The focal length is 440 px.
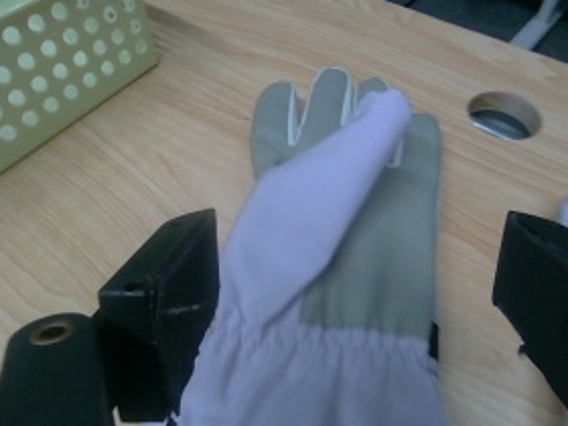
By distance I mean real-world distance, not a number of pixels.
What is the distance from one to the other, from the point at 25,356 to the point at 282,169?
169 millimetres

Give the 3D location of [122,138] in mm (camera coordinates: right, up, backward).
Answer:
(-104, 48, -294)

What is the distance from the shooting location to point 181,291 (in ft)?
0.258

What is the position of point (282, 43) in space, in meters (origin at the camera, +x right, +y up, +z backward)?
(0.000, 0.134, -0.352)

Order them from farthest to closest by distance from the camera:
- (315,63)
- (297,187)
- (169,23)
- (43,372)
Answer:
(169,23), (315,63), (297,187), (43,372)

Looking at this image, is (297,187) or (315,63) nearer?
(297,187)

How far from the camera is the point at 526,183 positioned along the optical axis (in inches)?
10.23

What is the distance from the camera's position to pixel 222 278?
7.83 inches

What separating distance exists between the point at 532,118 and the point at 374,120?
157mm

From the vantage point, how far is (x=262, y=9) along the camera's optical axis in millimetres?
383

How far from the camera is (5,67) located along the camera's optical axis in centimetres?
24.9

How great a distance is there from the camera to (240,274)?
19.7 centimetres

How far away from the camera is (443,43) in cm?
34.8

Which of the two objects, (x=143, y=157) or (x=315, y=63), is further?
(x=315, y=63)

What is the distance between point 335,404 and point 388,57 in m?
0.264

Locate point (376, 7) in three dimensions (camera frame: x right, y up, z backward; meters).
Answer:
(0.081, 0.179, -0.381)

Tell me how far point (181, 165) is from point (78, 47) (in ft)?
0.312

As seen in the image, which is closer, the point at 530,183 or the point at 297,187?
the point at 297,187

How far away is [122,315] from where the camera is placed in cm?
6.9

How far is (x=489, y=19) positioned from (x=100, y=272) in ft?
5.431

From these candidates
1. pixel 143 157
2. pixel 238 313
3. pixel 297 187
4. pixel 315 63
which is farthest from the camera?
pixel 315 63

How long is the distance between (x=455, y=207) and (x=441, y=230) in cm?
2.0

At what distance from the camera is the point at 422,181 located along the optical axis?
249 millimetres
